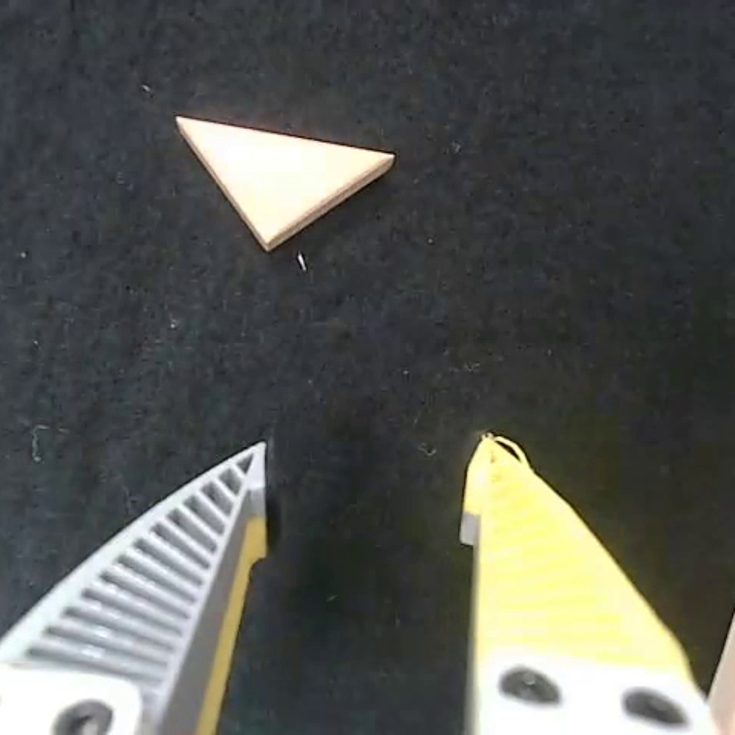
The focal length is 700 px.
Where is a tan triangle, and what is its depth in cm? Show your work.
Pixel: (284, 175)
Edges: (265, 248), (285, 135)
Span in the image = √((285 - 265)² + (248 - 135)²) = 115 px
Actual span ≈ 2.7 cm
Depth = focal length × actual span / span in the image = 700 × 2.7 / 115 = 16.4 cm
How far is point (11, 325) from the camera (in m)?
0.157
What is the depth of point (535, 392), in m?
0.157
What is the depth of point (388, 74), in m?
0.167
